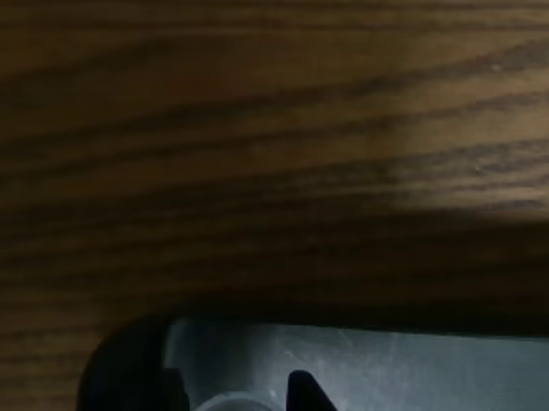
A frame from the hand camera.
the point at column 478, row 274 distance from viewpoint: 16.5 centimeters
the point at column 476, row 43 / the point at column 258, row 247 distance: 8.2 centimeters
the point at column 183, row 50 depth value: 16.1 centimeters
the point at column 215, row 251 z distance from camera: 16.5 centimeters
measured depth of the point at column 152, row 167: 16.3 centimeters
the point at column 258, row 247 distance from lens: 16.5 centimeters
